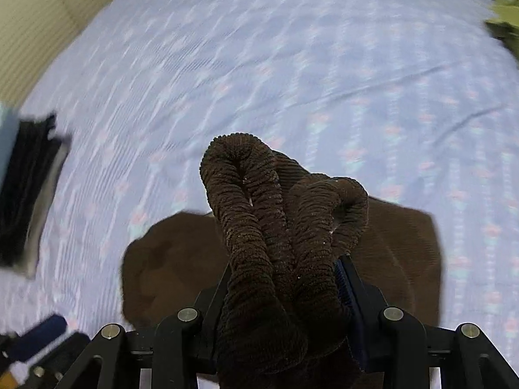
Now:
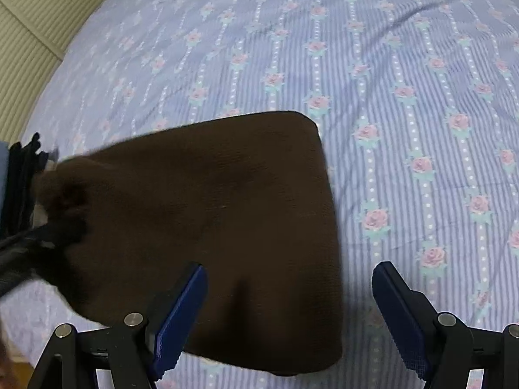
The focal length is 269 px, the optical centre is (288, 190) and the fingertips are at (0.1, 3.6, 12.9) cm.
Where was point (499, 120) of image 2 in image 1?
[517, 232]
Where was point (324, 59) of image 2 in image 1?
[398, 148]
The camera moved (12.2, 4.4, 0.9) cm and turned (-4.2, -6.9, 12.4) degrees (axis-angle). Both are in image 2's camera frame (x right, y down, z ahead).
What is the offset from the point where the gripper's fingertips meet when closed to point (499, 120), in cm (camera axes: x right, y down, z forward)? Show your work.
In image 1: (517, 232)
Lens distortion: too large to triangulate
Depth by eye ≈ 21.9 cm
Right of the camera ≈ 23.0 cm
Down from the camera ≈ -7.6 cm
From the fingertips = (right, down, depth) - fingertips = (23.0, -7.6, 21.9) - (0.1, 3.6, 12.9) = (22.9, -11.2, 9.0) cm
Would closing now pinch that exact spot? no
